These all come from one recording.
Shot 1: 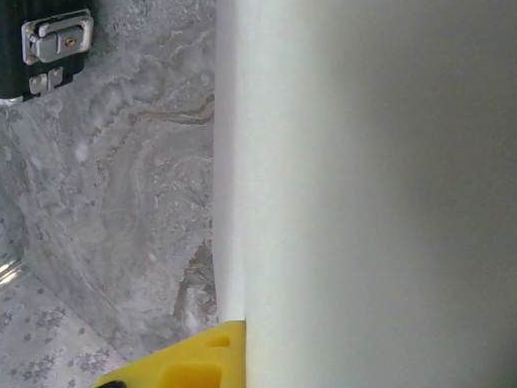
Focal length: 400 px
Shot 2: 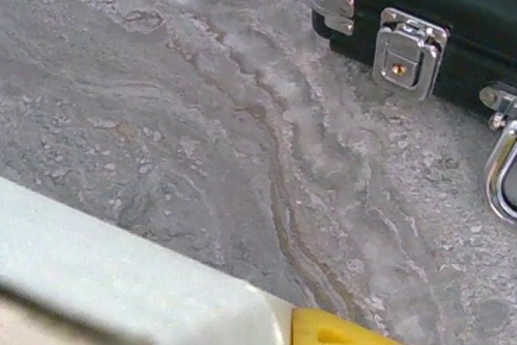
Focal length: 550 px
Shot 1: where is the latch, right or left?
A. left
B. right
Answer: A
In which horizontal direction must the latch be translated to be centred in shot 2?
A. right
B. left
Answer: B
